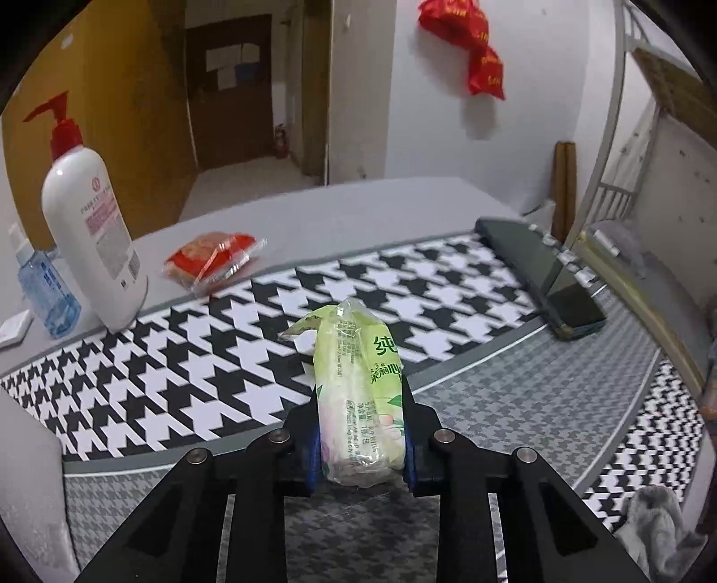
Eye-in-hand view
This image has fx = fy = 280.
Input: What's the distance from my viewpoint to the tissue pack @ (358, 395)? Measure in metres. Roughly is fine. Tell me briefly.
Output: The tissue pack @ (358, 395) appears at a camera distance of 0.09 metres.
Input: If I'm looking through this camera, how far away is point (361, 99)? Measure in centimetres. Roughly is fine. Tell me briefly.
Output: Point (361, 99) has a depth from the camera of 107 centimetres.
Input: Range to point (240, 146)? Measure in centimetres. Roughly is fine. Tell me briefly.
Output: The depth of point (240, 146) is 279 centimetres.
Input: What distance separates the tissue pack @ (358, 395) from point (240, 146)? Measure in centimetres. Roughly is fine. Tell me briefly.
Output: Between the tissue pack @ (358, 395) and point (240, 146), the distance is 375 centimetres.
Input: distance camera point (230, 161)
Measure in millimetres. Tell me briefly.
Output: Looking through the camera, point (230, 161) is about 2872 millimetres away.
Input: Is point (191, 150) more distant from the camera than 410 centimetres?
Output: no
